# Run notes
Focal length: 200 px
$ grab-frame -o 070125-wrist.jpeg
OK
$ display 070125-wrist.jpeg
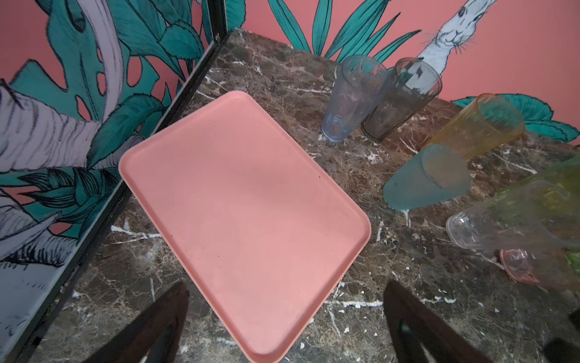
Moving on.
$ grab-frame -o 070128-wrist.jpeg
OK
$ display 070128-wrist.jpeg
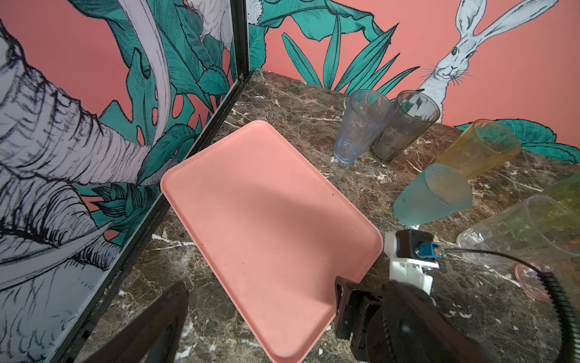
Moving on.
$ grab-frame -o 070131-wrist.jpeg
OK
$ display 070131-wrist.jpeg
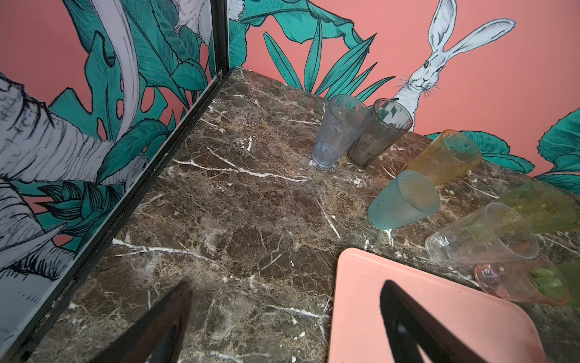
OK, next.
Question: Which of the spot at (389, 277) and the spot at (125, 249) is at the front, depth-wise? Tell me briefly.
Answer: the spot at (125, 249)

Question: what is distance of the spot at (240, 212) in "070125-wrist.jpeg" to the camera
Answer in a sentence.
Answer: The camera is 34.6 cm from the spot at (240, 212) in "070125-wrist.jpeg".

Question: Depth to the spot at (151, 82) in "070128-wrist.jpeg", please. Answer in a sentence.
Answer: It's roughly 33.5 cm from the lens.

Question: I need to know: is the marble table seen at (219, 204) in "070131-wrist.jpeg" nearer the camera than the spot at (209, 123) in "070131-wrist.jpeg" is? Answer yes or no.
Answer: Yes

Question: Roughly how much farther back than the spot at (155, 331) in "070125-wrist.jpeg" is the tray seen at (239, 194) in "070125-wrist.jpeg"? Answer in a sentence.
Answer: The tray seen at (239, 194) in "070125-wrist.jpeg" is 28.6 cm farther back.

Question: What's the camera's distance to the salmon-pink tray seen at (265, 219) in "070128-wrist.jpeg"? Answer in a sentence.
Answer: The depth is 39.4 cm.

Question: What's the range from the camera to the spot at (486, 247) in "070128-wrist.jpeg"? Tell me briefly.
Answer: 35.5 cm from the camera.

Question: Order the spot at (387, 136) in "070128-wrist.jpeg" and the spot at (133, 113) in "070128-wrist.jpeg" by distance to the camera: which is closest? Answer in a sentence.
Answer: The spot at (133, 113) in "070128-wrist.jpeg" is closer to the camera.

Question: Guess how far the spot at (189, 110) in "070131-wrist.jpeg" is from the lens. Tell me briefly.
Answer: Estimated at 54.3 cm.

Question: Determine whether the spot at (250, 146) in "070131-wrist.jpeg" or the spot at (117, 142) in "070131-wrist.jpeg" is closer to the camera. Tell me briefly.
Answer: Should be the spot at (117, 142) in "070131-wrist.jpeg".

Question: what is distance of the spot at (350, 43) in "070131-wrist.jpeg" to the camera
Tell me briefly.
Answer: Estimated at 50.2 cm.

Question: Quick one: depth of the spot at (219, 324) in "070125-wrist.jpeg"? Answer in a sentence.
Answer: It's about 28.3 cm away.

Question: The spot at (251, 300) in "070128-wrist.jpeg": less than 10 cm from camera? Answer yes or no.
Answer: No

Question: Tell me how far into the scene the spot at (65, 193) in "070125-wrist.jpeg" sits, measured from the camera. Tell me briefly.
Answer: Roughly 28.7 cm from the viewpoint.

